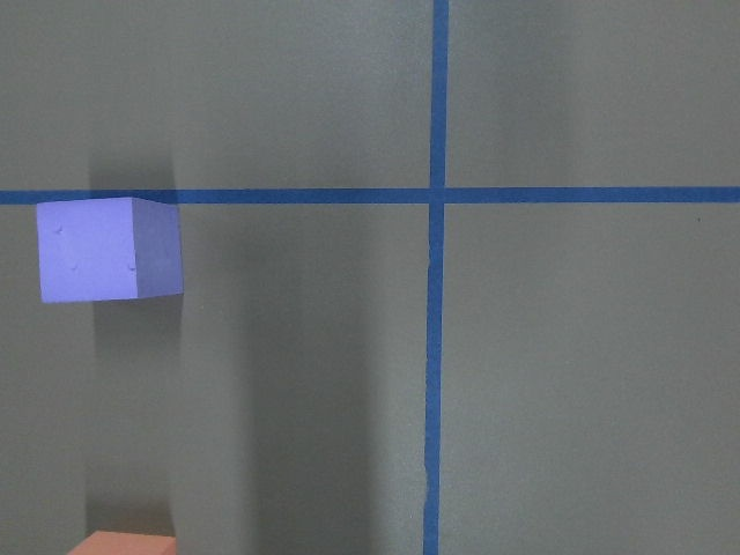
In this photo, of the purple block at (108, 248) and pixel (236, 125), the more distant one is pixel (236, 125).
Judging by eye, pixel (510, 301) is 0.349 m from the camera.
The camera is separated from pixel (69, 176) by 0.379 m.
